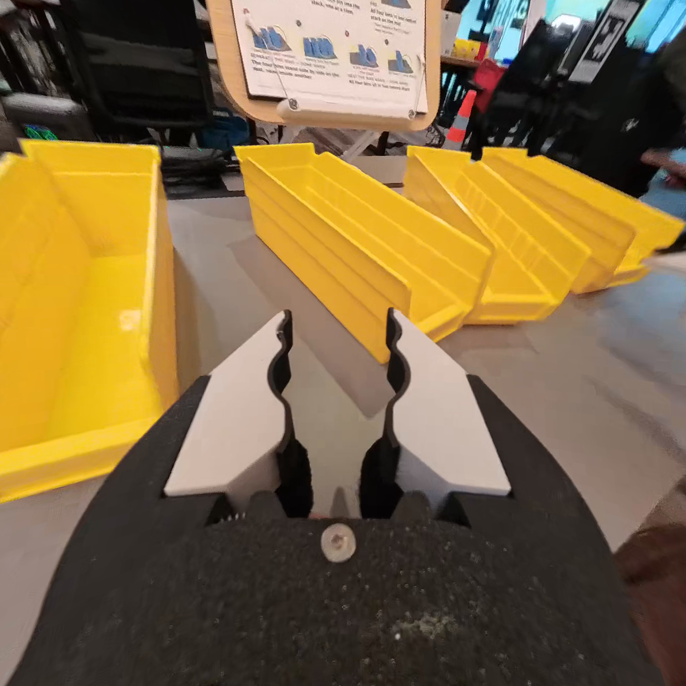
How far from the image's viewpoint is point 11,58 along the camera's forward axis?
1.496 m

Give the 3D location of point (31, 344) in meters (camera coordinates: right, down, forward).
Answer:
(-0.217, 0.001, 0.201)

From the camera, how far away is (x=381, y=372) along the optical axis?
0.272 meters

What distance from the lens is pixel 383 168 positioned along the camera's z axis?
66.0cm

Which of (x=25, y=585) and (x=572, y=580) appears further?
(x=25, y=585)

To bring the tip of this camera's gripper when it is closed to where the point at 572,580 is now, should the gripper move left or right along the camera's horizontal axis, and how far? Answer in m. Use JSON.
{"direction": "right", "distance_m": 0.039}

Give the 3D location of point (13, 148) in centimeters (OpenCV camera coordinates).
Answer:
(-215.8, -127.7, 188.6)

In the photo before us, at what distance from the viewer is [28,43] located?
1.747 m

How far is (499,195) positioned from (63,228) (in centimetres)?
49.5

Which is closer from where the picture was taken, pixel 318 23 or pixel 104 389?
pixel 104 389

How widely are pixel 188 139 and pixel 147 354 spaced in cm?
220.5

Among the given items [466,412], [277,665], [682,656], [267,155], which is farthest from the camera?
[267,155]

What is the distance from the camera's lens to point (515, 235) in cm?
35.2

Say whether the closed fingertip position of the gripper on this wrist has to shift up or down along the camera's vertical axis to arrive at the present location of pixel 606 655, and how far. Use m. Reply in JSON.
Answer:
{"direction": "down", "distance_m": 0.059}

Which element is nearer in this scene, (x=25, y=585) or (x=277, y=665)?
(x=277, y=665)

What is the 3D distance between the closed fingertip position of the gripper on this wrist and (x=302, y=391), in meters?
0.115

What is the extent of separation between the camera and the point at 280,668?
3.8cm

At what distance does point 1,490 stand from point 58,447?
1.30 inches

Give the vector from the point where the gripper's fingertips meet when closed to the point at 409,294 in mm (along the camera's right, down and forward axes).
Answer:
(46, -19, 45)

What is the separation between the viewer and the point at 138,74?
1257mm

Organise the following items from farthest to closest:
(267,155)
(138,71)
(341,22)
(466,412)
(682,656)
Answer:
(138,71), (341,22), (267,155), (682,656), (466,412)

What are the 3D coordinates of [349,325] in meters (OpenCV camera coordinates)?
(0.007, -0.018, 0.290)

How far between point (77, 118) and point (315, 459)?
53.8cm

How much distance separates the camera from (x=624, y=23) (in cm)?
131.1

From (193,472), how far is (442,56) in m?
3.075

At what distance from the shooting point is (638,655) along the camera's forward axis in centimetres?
4.1

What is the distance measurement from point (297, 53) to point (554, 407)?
506 millimetres
